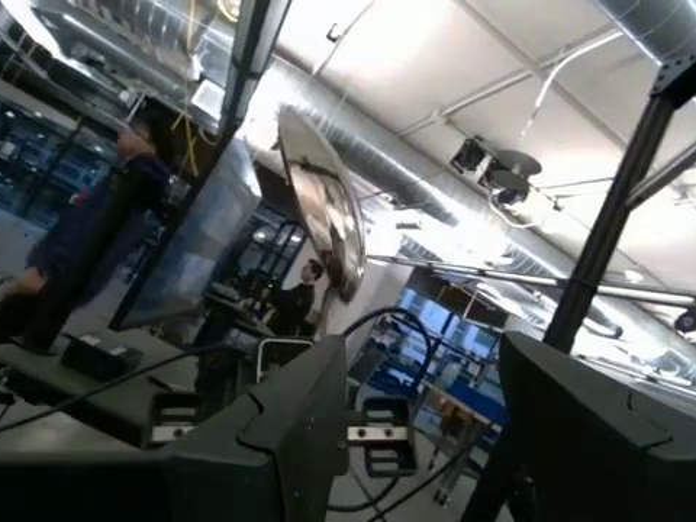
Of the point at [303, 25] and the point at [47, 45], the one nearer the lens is the point at [303, 25].
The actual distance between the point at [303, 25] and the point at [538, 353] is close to 12.4ft.
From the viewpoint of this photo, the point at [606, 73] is 8.3ft away.
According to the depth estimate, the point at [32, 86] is 15.2ft from the camera.
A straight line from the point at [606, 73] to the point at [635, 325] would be 10.3ft long.
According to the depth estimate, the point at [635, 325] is 15.3ft from the camera.
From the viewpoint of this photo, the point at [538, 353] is 0.3ft away.
